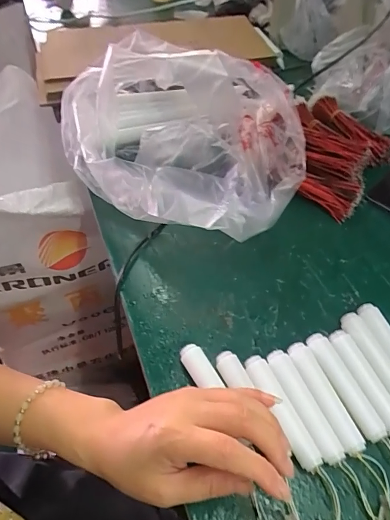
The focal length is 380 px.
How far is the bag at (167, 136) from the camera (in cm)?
46.3
